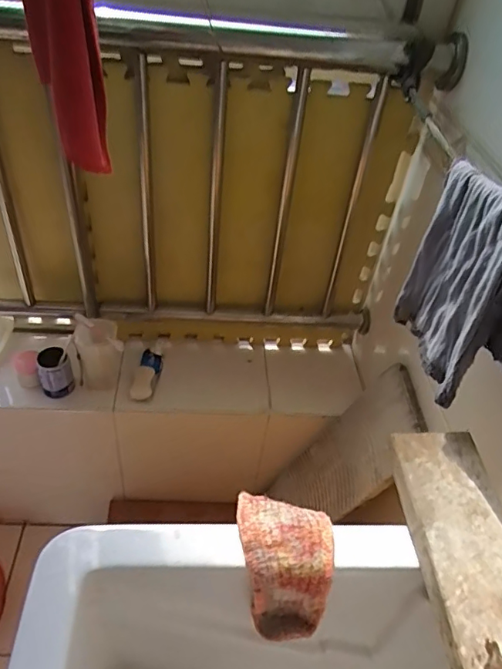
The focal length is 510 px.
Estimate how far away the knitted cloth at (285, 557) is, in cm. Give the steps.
Edge pixels: (282, 501), (282, 641)
Actual span ≈ 14.8 cm
Apparent span = 641 − 501 = 140 px
Depth = focal length × actual span / apparent span = 510 × 14.8 / 140 = 53.9 cm
